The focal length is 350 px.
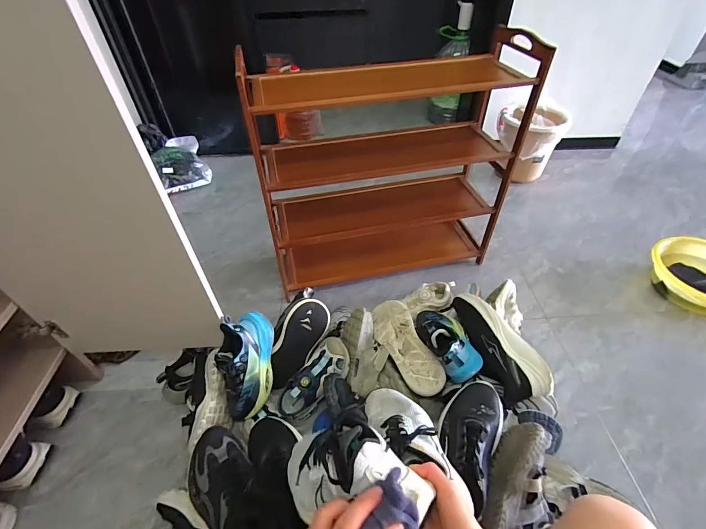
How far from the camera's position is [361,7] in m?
2.221

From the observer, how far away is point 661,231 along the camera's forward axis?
127.3 cm

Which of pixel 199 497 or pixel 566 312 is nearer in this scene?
pixel 199 497

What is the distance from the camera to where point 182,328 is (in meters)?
1.113

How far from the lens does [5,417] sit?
0.700 m

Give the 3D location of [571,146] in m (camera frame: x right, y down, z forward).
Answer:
(1.144, -0.621, 1.845)

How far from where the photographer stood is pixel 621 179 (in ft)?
4.819

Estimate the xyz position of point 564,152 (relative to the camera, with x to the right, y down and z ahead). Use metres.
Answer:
(1.028, -0.542, 1.706)

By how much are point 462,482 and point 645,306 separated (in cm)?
89.1

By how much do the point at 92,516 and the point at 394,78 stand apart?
3.987 ft

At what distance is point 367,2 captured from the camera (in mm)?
2211

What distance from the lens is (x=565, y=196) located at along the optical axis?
1.432 m

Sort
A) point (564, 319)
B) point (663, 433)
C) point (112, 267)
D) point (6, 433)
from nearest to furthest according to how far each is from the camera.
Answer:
1. point (6, 433)
2. point (663, 433)
3. point (112, 267)
4. point (564, 319)

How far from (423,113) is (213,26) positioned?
4.726ft

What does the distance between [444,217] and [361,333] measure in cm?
53.0

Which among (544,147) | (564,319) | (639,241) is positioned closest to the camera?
(564,319)

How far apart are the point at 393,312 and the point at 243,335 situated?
39.5cm

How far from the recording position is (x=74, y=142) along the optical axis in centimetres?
82.2

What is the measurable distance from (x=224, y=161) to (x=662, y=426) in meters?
1.782

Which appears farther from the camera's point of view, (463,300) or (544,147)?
(544,147)

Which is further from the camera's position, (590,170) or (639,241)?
(590,170)

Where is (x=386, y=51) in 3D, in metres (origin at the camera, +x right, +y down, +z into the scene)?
(0.228, -1.449, 2.392)

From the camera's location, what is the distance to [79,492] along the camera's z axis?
76.2 centimetres
